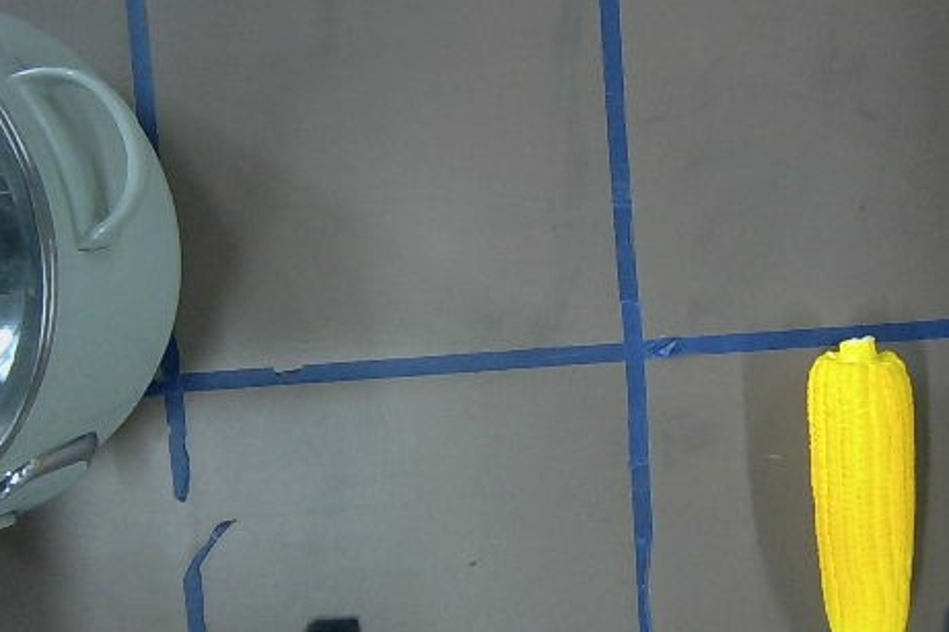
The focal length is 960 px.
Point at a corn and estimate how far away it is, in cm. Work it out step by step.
Pixel: (857, 396)
Edge pixels: (816, 520), (912, 518)
Size in pixels = √((912 - 816)² + (520 - 518)²) = 96 px
Real size ≈ 4.6 cm
Depth = focal length · real size / size in pixels = 960 · 4.6 / 96 = 46.0 cm
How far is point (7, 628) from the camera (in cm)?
51.6
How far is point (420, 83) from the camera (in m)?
0.490
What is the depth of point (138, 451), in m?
0.507
